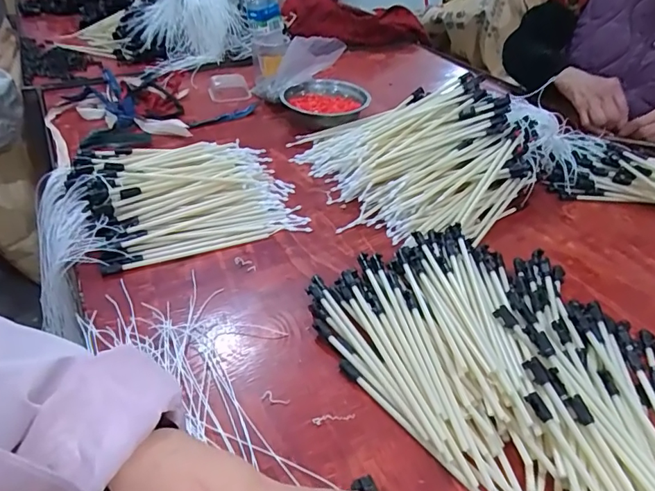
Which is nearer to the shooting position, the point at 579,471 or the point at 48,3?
the point at 579,471

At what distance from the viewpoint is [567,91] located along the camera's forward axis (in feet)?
2.848

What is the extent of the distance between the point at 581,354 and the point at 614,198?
1.233 feet

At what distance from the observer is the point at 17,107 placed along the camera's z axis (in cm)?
123.0

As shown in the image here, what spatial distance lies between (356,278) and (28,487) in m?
0.377

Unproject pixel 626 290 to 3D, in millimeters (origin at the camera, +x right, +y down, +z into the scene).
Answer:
(354, 54, 563)

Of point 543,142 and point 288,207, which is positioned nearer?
point 288,207

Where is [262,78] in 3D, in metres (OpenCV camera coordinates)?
(-0.134, -0.345, 0.984)

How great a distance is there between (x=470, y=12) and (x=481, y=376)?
1.611m

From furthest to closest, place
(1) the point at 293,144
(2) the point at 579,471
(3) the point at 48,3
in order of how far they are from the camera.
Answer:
(3) the point at 48,3, (1) the point at 293,144, (2) the point at 579,471

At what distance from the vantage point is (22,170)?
1221 millimetres

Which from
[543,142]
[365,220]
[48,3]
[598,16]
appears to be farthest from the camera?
[48,3]

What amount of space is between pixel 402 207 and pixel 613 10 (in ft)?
2.053

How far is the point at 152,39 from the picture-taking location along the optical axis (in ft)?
3.803

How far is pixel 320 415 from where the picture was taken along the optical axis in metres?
0.416

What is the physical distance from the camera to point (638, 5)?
850 millimetres

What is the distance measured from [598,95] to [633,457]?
65.3 centimetres

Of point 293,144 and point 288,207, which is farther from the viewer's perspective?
point 293,144

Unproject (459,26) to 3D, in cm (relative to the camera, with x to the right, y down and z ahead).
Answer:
(47.5, -78.7, 171.3)

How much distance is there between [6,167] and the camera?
1.213m

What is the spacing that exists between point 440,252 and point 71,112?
72.4cm

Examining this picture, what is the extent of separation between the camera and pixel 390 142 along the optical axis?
67.1 cm

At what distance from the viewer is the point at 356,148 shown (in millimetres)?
689
